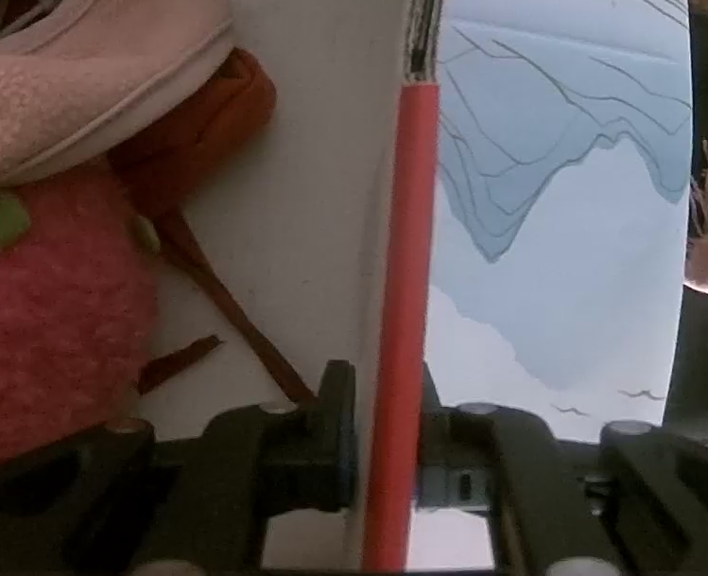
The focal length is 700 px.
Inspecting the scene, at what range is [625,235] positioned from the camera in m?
0.212

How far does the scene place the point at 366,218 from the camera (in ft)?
0.689

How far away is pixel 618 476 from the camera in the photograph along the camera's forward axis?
3.10 inches

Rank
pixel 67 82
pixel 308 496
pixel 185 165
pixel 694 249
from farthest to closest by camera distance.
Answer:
1. pixel 694 249
2. pixel 185 165
3. pixel 67 82
4. pixel 308 496

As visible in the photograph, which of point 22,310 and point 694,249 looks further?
point 694,249

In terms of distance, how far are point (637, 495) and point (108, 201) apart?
129 mm

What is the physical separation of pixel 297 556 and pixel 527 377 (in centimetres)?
8.6

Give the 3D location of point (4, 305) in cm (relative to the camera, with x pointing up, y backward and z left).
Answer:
(-0.5, -13.0, 7.1)

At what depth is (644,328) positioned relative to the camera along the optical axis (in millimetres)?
207

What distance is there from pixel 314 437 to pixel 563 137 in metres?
0.155

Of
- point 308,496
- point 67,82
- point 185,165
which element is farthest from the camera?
point 185,165

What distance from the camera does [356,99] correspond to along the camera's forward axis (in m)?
0.216

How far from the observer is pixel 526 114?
217 millimetres

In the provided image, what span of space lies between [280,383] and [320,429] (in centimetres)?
10.1

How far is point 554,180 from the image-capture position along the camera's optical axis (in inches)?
8.43

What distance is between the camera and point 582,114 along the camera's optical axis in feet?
0.714

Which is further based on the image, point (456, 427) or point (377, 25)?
point (377, 25)

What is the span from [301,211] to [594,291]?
9.4 cm

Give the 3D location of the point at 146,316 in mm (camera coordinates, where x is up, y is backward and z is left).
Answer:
(-8, -166, 50)

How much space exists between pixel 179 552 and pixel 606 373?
17.0 cm

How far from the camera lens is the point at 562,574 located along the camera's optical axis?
0.189 feet

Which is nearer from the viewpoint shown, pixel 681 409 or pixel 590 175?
pixel 590 175

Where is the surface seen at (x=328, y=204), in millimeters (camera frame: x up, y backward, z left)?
(25, -211, 8)
